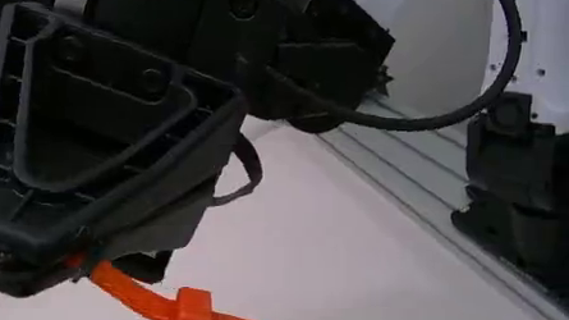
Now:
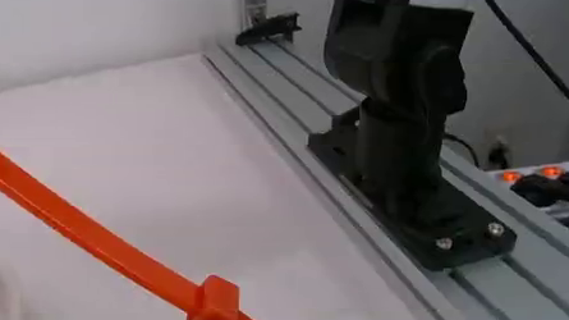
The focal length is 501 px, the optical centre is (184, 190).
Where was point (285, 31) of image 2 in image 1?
[378, 85]
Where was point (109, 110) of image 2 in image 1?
[238, 203]
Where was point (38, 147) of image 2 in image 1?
[191, 257]
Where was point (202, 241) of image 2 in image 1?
out of view
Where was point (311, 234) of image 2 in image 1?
[484, 312]
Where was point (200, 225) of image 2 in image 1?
out of view
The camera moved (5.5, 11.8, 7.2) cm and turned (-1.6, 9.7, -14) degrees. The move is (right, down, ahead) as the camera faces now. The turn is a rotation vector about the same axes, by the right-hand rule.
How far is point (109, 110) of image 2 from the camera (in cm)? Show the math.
Match in image 1: (238, 203)
Lens distortion: small
With the camera's turn undone = (238, 203) rotated by (1.6, -9.7, 14) degrees = (151, 191)
Shift in y = 191 - 110 = 81 px
Pixels from centre = 191 - 190 = 1 px
Depth = (focal length · move down - pixels from centre · move ahead) / shift = (501 · 11.8 - 1 · 7.2) / 81 = (5911.8 - 7.2) / 81 = 5904.6 / 81 = 72.9 cm
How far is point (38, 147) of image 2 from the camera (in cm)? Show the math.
Match in image 1: (191, 257)
Lens distortion: small
With the camera's turn undone = (191, 257) rotated by (1.6, -9.7, 14) degrees = (91, 233)
Shift in y = 233 - 147 = 86 px
Pixels from centre = 233 - 190 = 43 px
Depth = (focal length · move down - pixels from centre · move ahead) / shift = (501 · 11.8 - 43 · 7.2) / 86 = (5911.8 - 309.6) / 86 = 5602.2 / 86 = 65.1 cm
